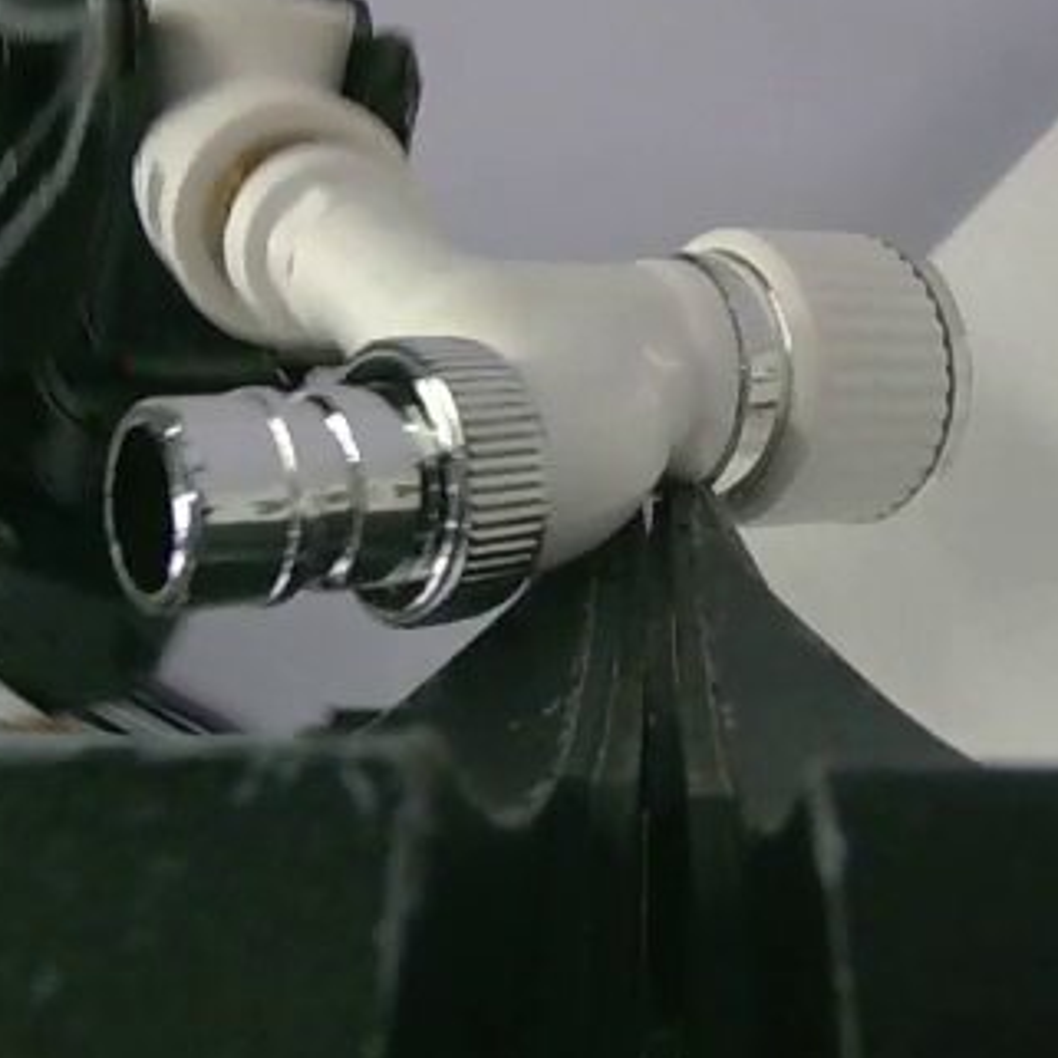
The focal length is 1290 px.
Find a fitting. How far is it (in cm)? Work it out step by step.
Location: (387, 479)
Opposite edges: (107, 482), (542, 482)
Span in the image = 542 − 107 = 435 px
Physical span ≈ 3.7 cm
Distance from the camera = focal length × physical span / span in the image = 1290 × 3.7 / 435 = 11.0 cm
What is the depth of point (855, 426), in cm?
14.4
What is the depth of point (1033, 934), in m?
0.031
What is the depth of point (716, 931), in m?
0.049
